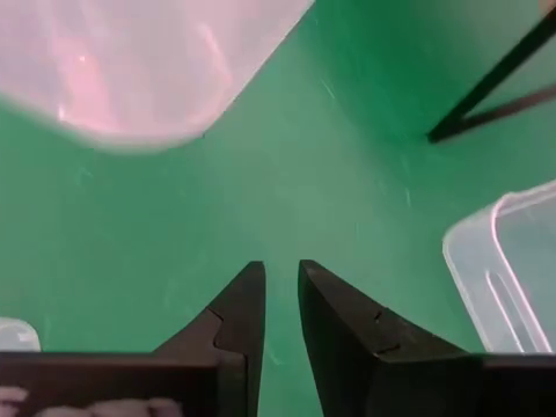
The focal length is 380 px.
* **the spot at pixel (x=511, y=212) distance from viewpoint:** 32.0 cm
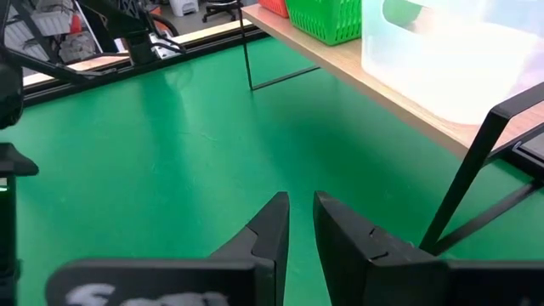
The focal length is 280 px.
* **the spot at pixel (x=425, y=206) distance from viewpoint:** 32.1 cm
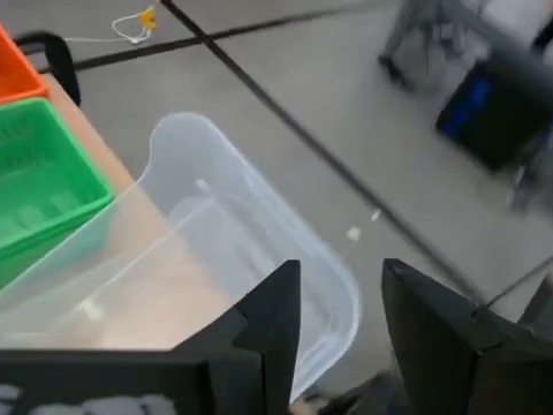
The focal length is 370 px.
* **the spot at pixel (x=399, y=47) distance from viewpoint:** 242.0 cm
